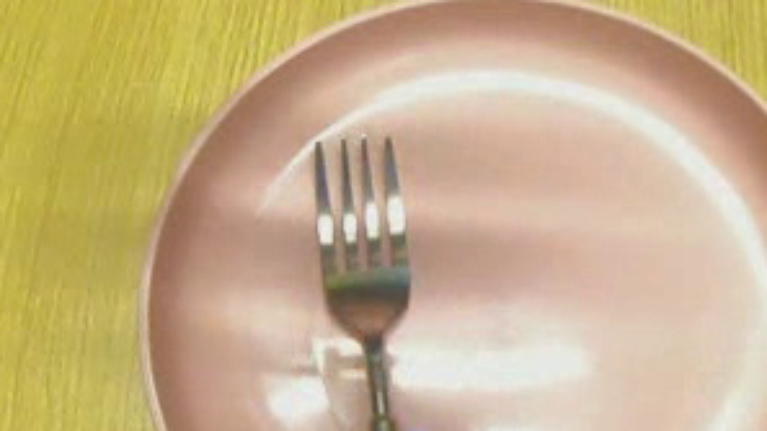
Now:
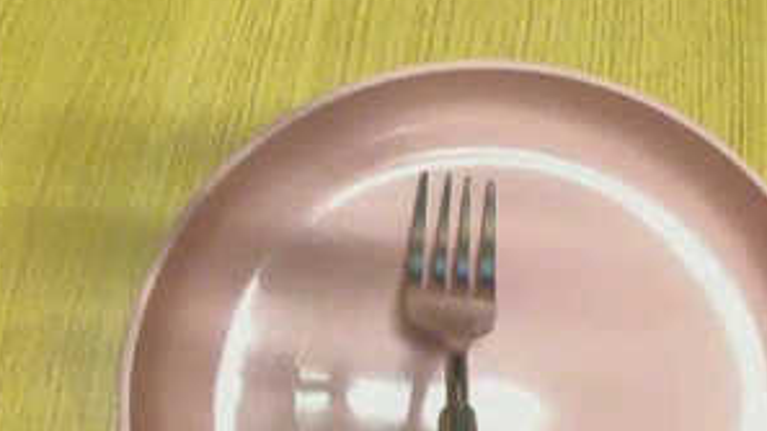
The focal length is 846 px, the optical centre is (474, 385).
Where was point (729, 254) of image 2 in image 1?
[725, 160]
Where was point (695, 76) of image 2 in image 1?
[683, 0]
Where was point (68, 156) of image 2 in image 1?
[85, 109]
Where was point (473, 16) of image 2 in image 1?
out of view
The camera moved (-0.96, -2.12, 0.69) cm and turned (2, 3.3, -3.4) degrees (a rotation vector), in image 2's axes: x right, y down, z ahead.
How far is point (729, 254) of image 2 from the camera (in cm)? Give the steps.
In image 1: (725, 160)
Lens distortion: too large to triangulate
Estimated depth ≈ 24.5 cm
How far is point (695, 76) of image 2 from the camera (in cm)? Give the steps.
In image 1: (683, 0)
Lens distortion: too large to triangulate
Estimated depth ≈ 27.6 cm
